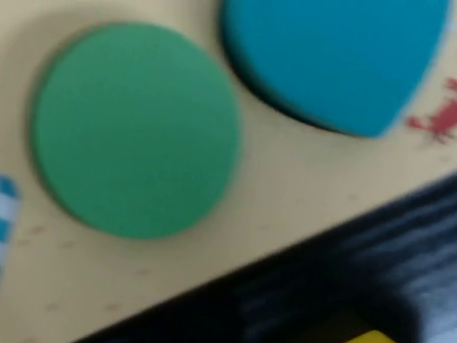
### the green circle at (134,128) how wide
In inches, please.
Around 1.3 inches

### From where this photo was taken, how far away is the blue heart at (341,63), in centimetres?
Around 10.1 centimetres

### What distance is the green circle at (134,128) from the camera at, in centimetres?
Around 9.9 centimetres

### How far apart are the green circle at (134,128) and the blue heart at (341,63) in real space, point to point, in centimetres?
Around 3.5 centimetres

